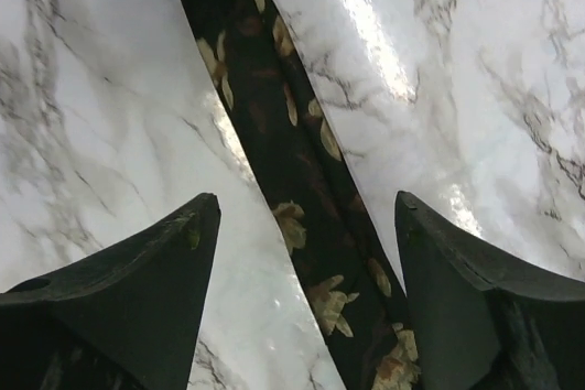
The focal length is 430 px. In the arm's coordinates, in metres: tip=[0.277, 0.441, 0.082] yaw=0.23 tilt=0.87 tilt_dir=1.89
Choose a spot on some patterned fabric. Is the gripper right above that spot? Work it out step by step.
Patterned fabric: pixel (353, 289)
Going straight down, the gripper lands at: (322, 185)
Gap right in the image ≈ 0.014 m
Gap up in the image ≈ -0.050 m
Image right, in the arm's axes = (cos(yaw), sin(yaw)) = (cos(0.23), sin(0.23)) = (0.974, 0.228)
Image up, in the arm's axes = (-sin(yaw), cos(yaw)) = (-0.228, 0.974)
Move = gap right × image right + gap up × image up = 0.014 × (0.974, 0.228) + (-0.050) × (-0.228, 0.974) = (0.025, -0.046) m
Goal = tip + move = (0.277, 0.441) + (0.025, -0.046) = (0.302, 0.395) m
Length of the move = √(0.025² + (-0.046)²) = 0.052 m
Lined up (within 0.02 m)? 0.052 ≥ 0.02, so no
